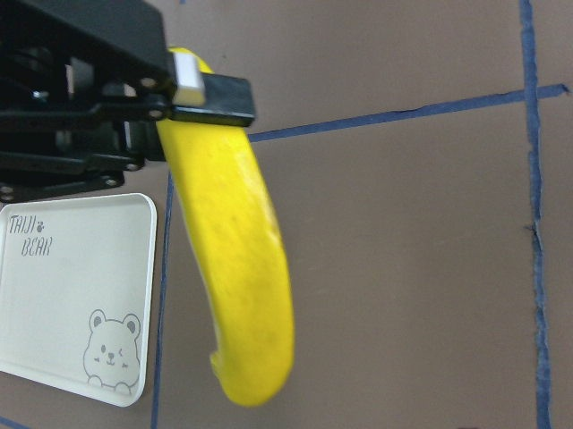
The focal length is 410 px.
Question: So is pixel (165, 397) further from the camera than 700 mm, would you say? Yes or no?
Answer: no

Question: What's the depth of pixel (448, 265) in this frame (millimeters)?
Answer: It's 353 mm away.

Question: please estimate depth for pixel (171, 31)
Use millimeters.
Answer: Looks like 564 mm.

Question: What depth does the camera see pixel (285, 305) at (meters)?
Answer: It's about 0.200 m away.

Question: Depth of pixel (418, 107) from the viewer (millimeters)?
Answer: The depth is 382 mm.

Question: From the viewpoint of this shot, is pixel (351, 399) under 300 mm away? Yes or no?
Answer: no

